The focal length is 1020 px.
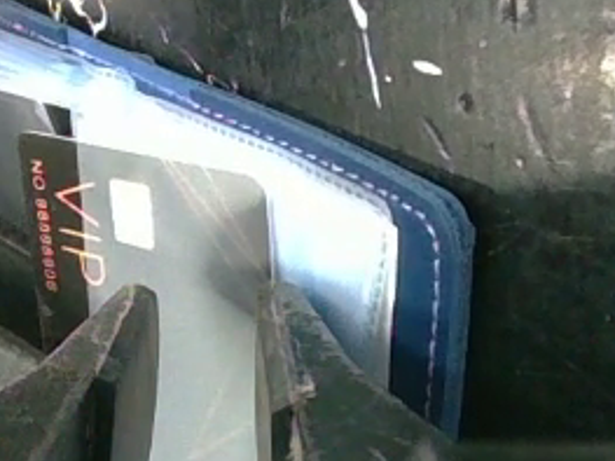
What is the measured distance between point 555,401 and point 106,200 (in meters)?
0.082

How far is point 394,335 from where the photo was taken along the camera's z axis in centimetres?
13.3

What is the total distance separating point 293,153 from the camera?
141mm

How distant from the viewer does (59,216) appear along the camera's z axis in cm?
17.4

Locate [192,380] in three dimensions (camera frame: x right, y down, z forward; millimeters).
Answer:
(-20, 25, 171)

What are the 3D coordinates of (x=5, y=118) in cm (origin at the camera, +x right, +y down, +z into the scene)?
(-5.8, -2.2, 19.2)

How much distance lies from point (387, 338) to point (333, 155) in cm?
2.5

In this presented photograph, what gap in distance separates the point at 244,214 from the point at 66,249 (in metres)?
0.042

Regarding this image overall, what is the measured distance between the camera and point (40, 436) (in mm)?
88

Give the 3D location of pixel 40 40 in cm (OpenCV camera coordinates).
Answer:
(-5.1, -3.6, 18.8)

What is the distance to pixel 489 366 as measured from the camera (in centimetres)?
12.7

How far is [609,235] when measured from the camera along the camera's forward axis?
10.6 cm

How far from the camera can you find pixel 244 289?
15.7 cm

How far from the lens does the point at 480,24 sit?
11.1 centimetres

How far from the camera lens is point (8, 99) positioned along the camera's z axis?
0.615 ft
